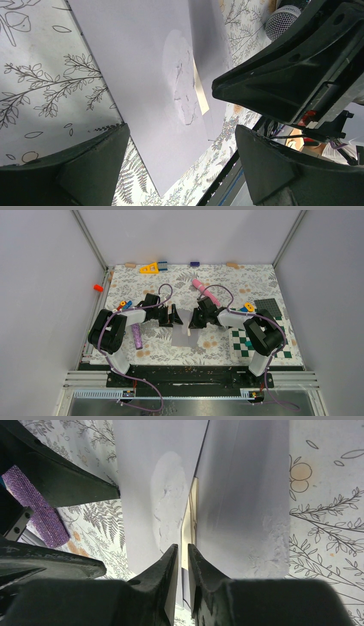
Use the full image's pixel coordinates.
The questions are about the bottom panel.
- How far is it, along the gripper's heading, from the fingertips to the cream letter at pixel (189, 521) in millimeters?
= 23
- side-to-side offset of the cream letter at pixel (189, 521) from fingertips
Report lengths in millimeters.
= 6 right
